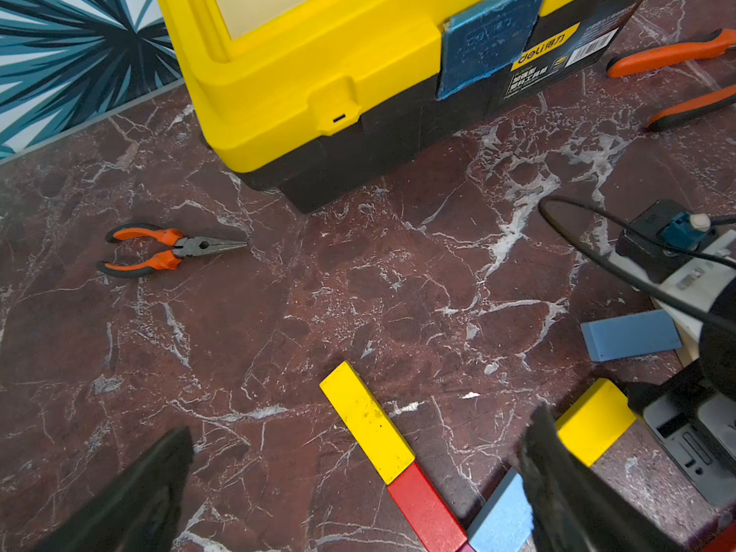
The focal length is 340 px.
The fingertips would draw level with the light-blue block @ (643, 333) after a forward move of 15cm.
In this image, the light-blue block @ (643, 333) sits on the gripper's right.
